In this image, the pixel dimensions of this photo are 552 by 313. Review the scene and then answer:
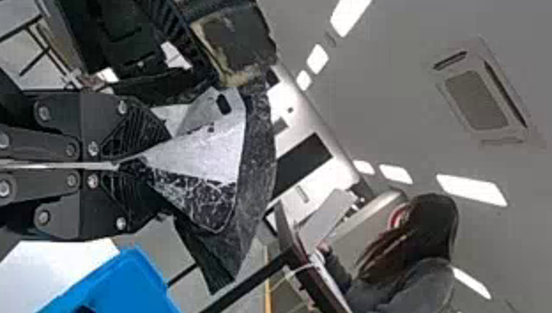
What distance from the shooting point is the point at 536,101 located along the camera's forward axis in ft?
8.446

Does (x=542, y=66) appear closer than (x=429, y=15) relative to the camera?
Yes

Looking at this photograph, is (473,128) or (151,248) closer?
(151,248)

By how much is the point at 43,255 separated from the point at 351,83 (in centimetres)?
543.9

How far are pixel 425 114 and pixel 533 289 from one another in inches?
99.76

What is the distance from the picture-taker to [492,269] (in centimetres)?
520.0

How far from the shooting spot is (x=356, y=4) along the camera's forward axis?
156.58 inches

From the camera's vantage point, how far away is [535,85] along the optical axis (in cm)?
250.3

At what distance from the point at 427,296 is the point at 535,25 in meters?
1.861

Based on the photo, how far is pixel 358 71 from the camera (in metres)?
5.085

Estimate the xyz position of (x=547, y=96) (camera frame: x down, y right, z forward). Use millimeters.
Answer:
(-398, 1791, 2460)

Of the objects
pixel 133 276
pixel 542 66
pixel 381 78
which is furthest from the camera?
pixel 381 78

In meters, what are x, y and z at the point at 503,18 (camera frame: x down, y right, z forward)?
(-0.881, 1.448, 2.394)

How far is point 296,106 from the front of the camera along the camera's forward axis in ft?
27.878

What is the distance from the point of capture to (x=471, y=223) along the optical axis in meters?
4.870

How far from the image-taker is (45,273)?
46.5cm

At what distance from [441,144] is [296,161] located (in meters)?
4.767
